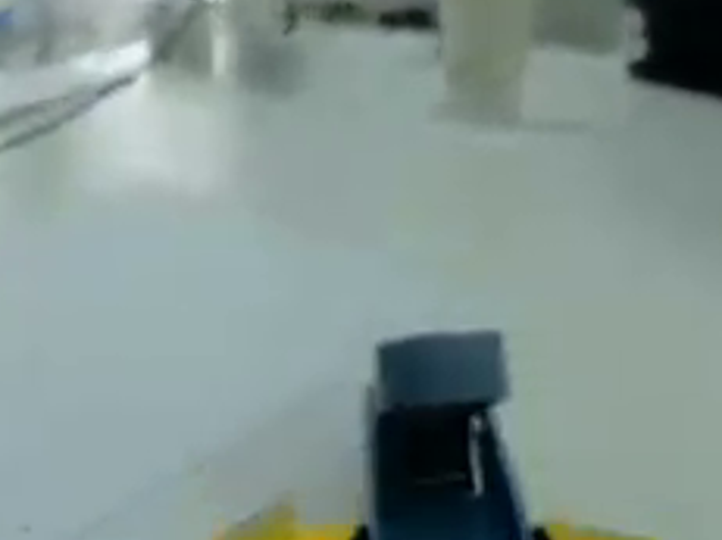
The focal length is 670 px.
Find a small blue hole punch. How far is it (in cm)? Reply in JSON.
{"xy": [442, 454], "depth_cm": 12.0}
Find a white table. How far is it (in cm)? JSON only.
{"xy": [89, 438], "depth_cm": 15.0}
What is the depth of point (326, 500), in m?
0.139
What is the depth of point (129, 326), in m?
0.203
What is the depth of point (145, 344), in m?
0.194
